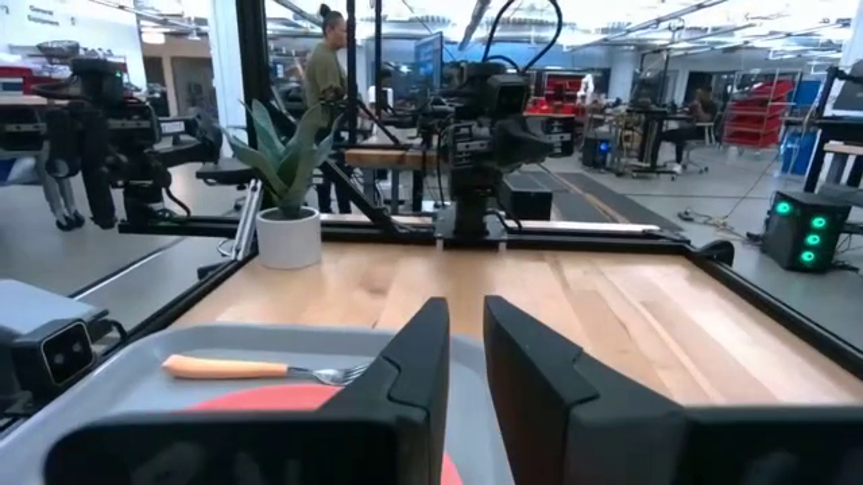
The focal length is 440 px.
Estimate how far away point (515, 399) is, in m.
0.082
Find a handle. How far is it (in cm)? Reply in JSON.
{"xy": [186, 368], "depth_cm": 39.4}
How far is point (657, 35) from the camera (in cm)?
482.7
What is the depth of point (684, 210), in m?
3.668
